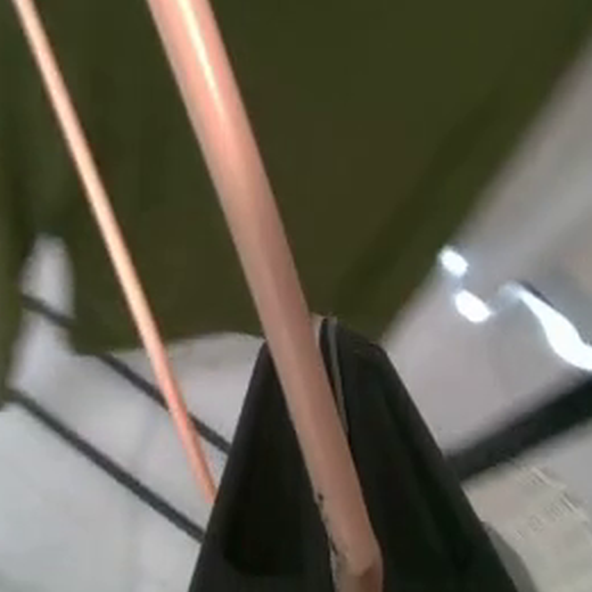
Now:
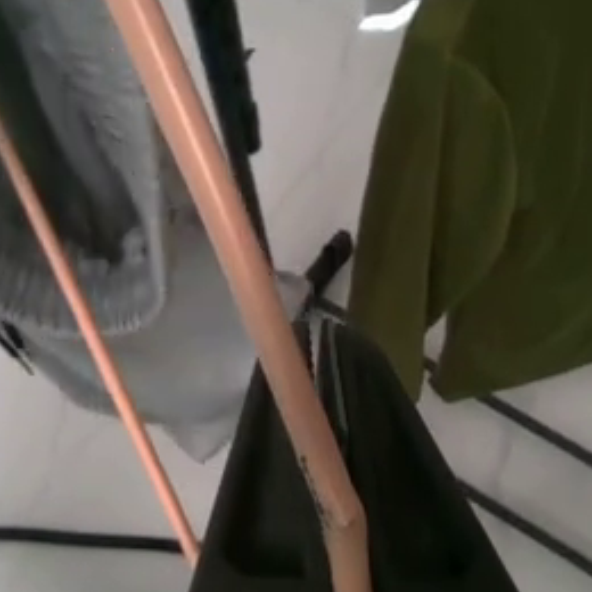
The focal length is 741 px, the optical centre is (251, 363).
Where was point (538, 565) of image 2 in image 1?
[162, 538]
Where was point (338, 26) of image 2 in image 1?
hidden
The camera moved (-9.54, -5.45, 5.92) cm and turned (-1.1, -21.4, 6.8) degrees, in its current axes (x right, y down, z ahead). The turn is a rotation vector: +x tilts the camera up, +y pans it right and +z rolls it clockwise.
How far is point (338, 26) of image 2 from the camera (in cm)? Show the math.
In image 1: hidden, so can't triangulate
Depth by eye ≈ 151.8 cm
